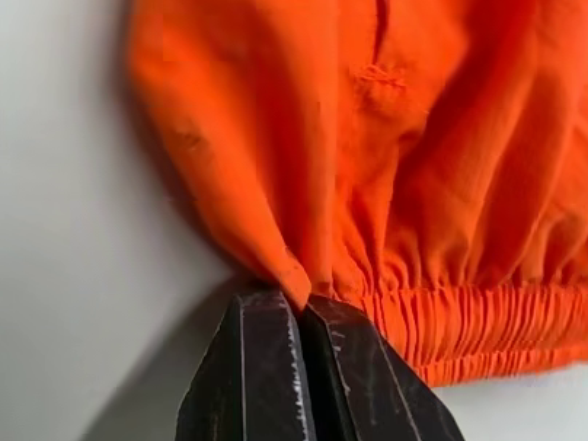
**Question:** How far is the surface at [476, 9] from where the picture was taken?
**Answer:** approx. 11.1cm

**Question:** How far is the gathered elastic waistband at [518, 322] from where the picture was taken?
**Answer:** approx. 12.4cm

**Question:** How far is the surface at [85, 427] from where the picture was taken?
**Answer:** approx. 8.1cm

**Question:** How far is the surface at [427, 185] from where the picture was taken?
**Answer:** approx. 10.7cm

